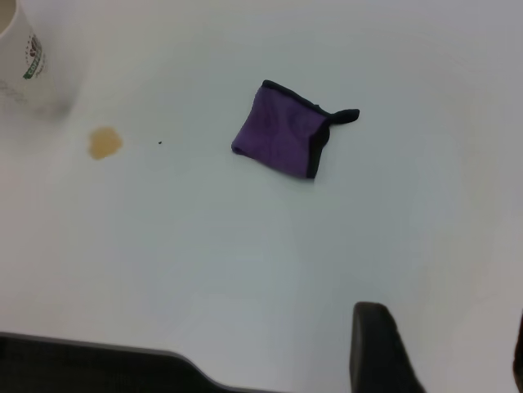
### If this photo were rotated 180 degrees, which would then sit nearer the top edge, the cup located at x=23, y=62 or the stain located at x=105, y=144?
The stain.

### With y growing downward, would a filter keeping objects whose y is smaller than the y of the cup located at x=23, y=62 keep the stain located at x=105, y=144?
No.

### If the image is turned a quarter turn clockwise, does the cup located at x=23, y=62 end up higher or lower than the rag located at x=287, y=139?
Higher.

### Which of the image's two halves, left or right, should you print if you want the cup located at x=23, y=62 out of the print?
Right.

### Want the stain located at x=105, y=144 closer to the image centre? Push it from which side, right or left?
Left.

